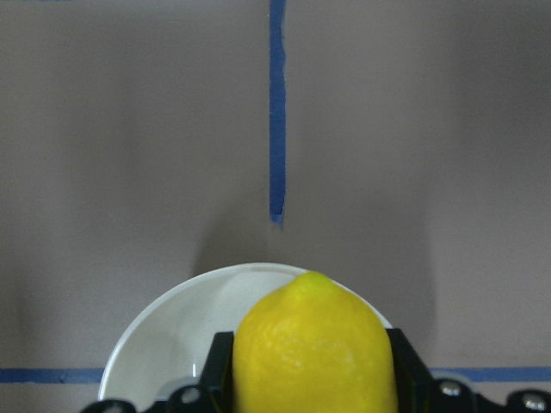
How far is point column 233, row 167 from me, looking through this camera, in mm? 246 millimetres.
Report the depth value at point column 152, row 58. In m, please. 0.240 metres.
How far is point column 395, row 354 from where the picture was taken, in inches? 5.4 inches.
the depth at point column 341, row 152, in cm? 24.5 centimetres.
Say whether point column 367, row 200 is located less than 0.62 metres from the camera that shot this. Yes.
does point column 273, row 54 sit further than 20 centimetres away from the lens Yes.
